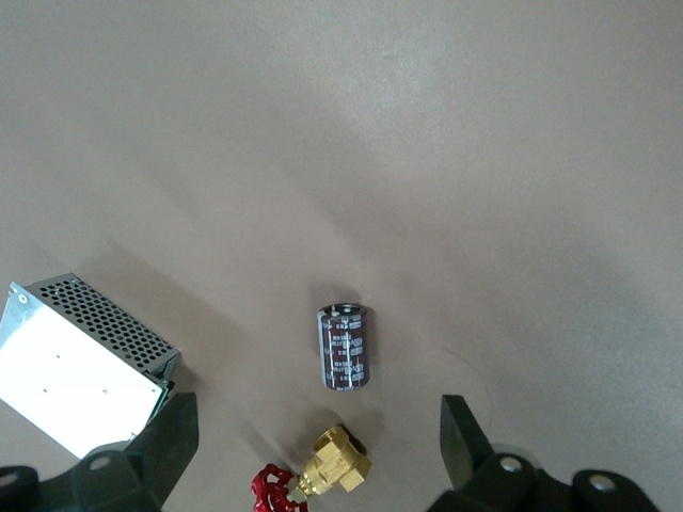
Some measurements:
Q: Say whether I should move up or down, in my camera's view, to point at the red handwheel at (276, 493).
A: Down, in the image.
Q: Operator check: the red handwheel at (276, 493) left or right of TCP?
A: Left, I think.
Q: How much more must the gripper move forward for its fingers to be level with the red handwheel at (276, 493)?
A: I'd say 102 millimeters.
